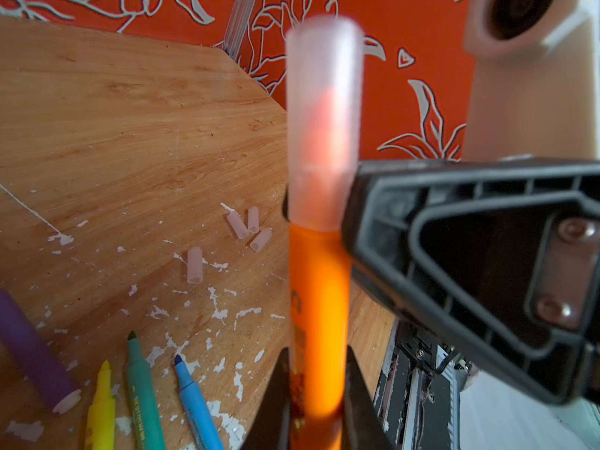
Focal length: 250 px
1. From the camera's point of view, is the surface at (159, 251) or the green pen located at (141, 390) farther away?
the surface at (159, 251)
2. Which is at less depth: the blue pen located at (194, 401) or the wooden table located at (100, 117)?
the blue pen
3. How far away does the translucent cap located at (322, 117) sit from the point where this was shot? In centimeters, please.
about 5.2 cm
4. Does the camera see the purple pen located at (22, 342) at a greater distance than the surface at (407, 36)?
no
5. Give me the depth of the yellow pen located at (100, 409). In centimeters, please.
about 18.5 cm
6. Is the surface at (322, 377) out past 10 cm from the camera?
no
